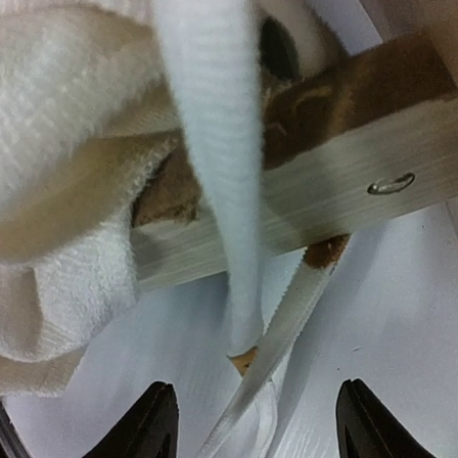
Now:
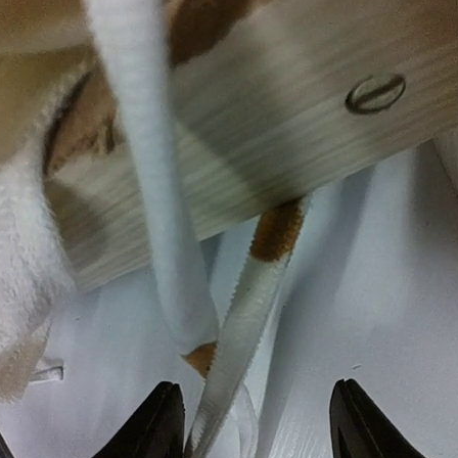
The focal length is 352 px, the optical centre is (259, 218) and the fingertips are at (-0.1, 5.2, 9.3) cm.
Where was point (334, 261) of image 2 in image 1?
[354, 276]
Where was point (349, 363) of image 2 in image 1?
[360, 356]
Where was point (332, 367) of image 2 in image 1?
[345, 360]
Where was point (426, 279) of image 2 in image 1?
[430, 294]
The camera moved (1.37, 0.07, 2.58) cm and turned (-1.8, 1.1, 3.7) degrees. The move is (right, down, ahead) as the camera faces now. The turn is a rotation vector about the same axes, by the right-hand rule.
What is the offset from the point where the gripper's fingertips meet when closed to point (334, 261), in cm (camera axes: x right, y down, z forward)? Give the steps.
Match in image 1: (354, 276)
Lens distortion: too large to triangulate
Depth ≈ 14.8 cm
Right of the camera = (x - centre x) × depth / focal length = (334 - 259) × 14.8 / 352 = 3.2 cm
Down from the camera = (y - centre y) × depth / focal length = (261 - 218) × 14.8 / 352 = 1.8 cm
Offset = (right, down, depth) - fingertips = (3.2, 1.8, 14.8) - (-0.1, 5.2, 9.3) = (3.3, -3.4, 5.5) cm
Between the fingers? no
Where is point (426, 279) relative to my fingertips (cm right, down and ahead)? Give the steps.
Match in image 1: (430, 294)
Lens distortion: too large to triangulate
Depth ≈ 12.5 cm
Right of the camera ≈ 6.5 cm
Down from the camera ≈ 2.4 cm
Offset = (right, down, depth) - fingertips = (6.5, 2.4, 12.5) - (-0.1, 5.2, 9.3) = (6.6, -2.8, 3.2) cm
Between the fingers? no
